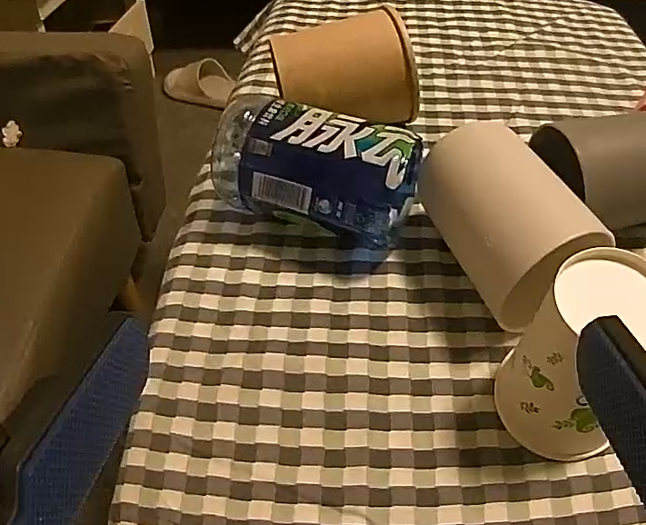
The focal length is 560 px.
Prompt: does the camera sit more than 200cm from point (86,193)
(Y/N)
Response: N

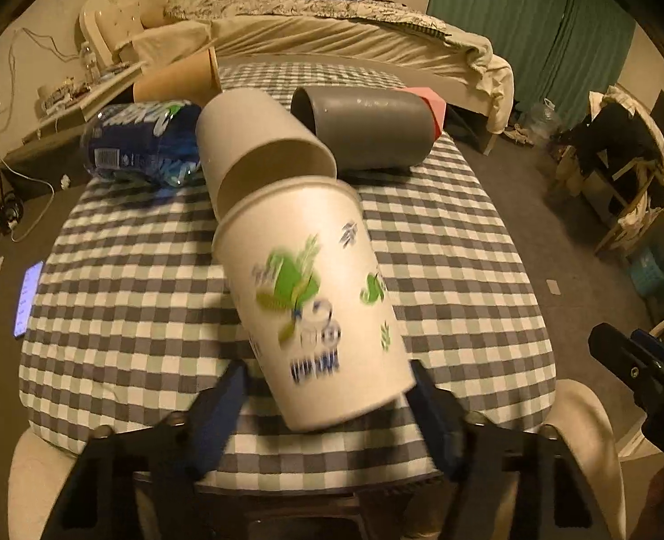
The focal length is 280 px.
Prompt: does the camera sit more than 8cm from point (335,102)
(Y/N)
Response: Y

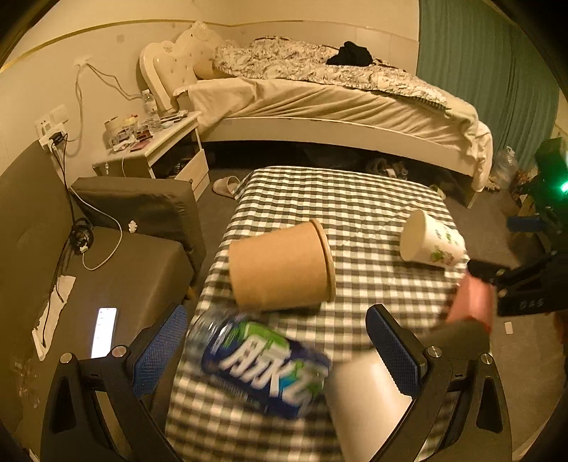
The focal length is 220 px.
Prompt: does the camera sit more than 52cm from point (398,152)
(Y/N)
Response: Y

